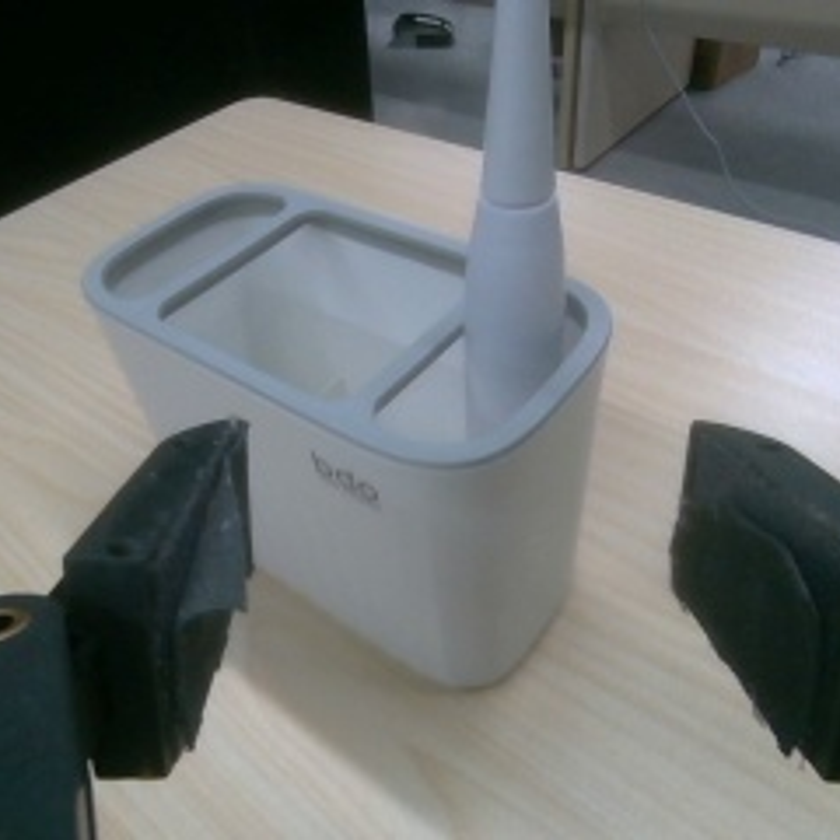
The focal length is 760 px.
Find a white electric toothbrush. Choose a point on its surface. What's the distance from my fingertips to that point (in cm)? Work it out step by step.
Where the fingertips would meet: pixel (454, 464), depth ≈ 11.2 cm
White electric toothbrush: pixel (516, 253), depth ≈ 16.3 cm
Ahead = object depth - fingertip depth = 16.3 - 11.2 = 5.1 cm
Right of the fingertips ≈ 1.7 cm
Down from the fingertips ≈ -4.2 cm
Distance = √(ahead² + right² + down²) = √(5.1² + 1.7² + (-4.2)²) = 6.8 cm
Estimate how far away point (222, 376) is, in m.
0.188
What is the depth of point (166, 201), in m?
0.497
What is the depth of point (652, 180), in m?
1.747
